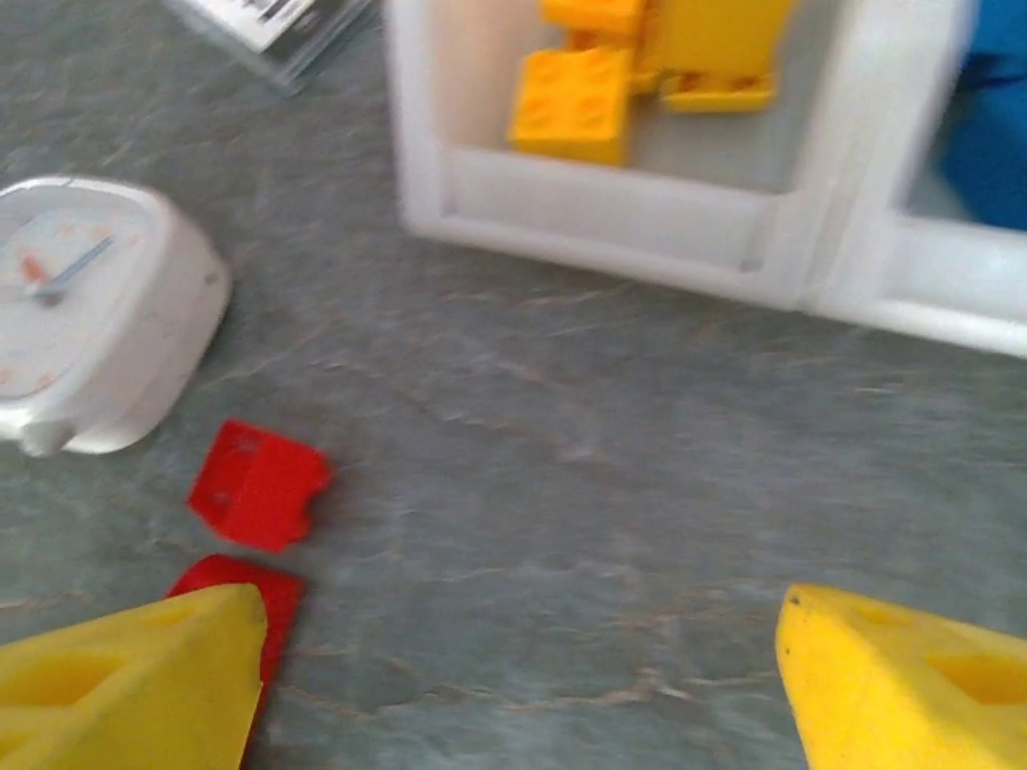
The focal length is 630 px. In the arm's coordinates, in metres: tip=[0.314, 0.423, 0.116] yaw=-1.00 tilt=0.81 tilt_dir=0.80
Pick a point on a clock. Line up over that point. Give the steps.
Clock: at (116, 289)
Where the gripper would land: (596, 605)
Offset right in the picture ≈ -0.150 m
Offset up in the picture ≈ 0.098 m
Picture right, in the arm's axes = (cos(yaw), sin(yaw)) = (cos(-1.00), sin(-1.00)) = (0.540, -0.841)
Picture up, in the arm's axes = (-sin(yaw), cos(yaw)) = (0.841, 0.540)
Move = offset right * picture right + offset up * picture up = -0.150 * (0.540, -0.841) + 0.098 * (0.841, 0.540) = (0.001, 0.179) m
Target = tip + move = (0.314, 0.423) + (0.001, 0.179) = (0.315, 0.602) m
Length of the move = sqrt(0.001^2 + 0.179^2) = 0.179 m
Lined up before the move (within 0.02 m)? 0.179 >= 0.02, so no
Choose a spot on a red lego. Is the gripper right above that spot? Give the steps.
Red lego: at (259, 482)
Where the gripper would land: (596, 605)
Offset right in the picture ≈ -0.090 m
Offset up in the picture ≈ 0.033 m
Picture right, in the arm's axes = (cos(yaw), sin(yaw)) = (cos(-1.00), sin(-1.00)) = (0.540, -0.841)
Picture up, in the arm's axes = (-sin(yaw), cos(yaw)) = (0.841, 0.540)
Move = offset right * picture right + offset up * picture up = -0.090 * (0.540, -0.841) + 0.033 * (0.841, 0.540) = (-0.021, 0.094) m
Target = tip + move = (0.314, 0.423) + (-0.021, 0.094) = (0.293, 0.517) m
Length of the move = sqrt((-0.021)^2 + 0.094^2) = 0.096 m
Lined up (within 0.02 m)? 0.096 >= 0.02, so no
